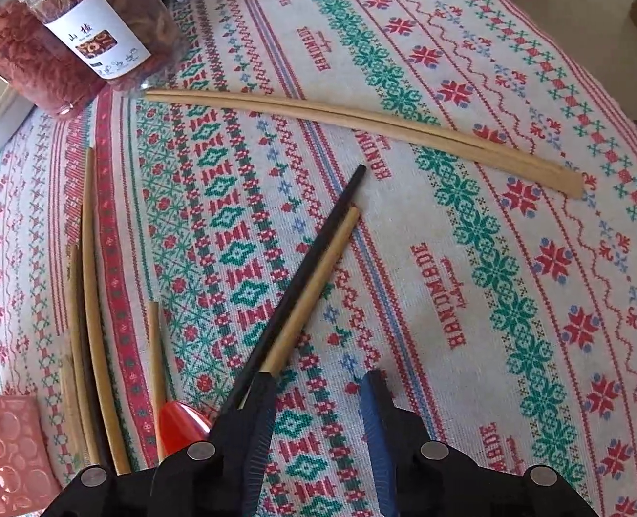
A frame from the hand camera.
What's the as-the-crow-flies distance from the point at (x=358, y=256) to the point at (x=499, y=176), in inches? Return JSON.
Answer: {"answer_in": 2.7}
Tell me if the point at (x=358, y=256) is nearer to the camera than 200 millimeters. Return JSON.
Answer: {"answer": true}
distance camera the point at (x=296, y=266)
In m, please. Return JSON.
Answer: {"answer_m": 0.142}
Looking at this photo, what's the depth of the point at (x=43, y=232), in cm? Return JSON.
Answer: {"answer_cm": 18.3}
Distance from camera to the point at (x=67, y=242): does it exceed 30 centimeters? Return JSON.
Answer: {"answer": false}
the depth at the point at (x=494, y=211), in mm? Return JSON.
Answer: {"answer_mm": 130}
